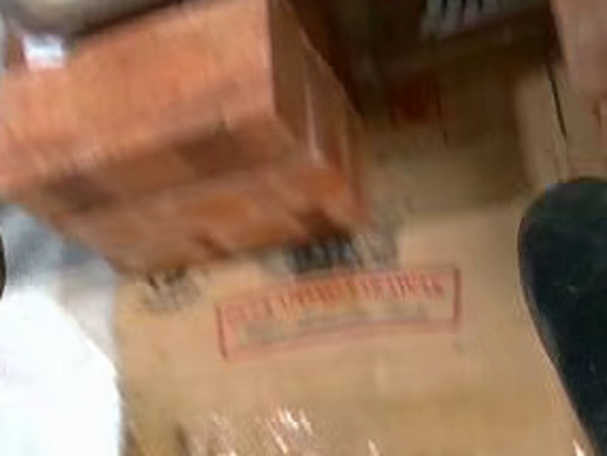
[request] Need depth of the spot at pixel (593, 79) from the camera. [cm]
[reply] about 46.1 centimetres
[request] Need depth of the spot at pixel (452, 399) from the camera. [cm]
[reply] about 59.7 centimetres
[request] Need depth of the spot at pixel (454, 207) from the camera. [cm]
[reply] about 64.0 centimetres
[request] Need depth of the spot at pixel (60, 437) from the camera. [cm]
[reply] about 69.5 centimetres
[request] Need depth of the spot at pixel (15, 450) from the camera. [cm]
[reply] about 70.4 centimetres
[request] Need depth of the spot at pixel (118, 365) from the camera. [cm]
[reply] about 69.7 centimetres
